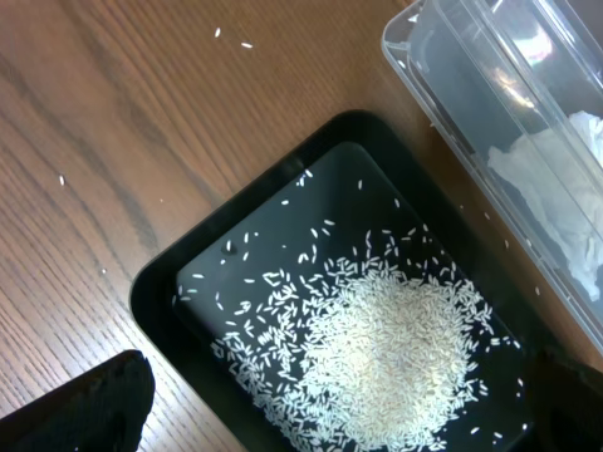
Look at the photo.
pixel (8, 59) minus pixel (450, 26) depth: 0.06 m
spatial distance pixel (472, 430) to pixel (77, 275): 0.29 m
pixel (77, 275) observed depth: 0.27 m
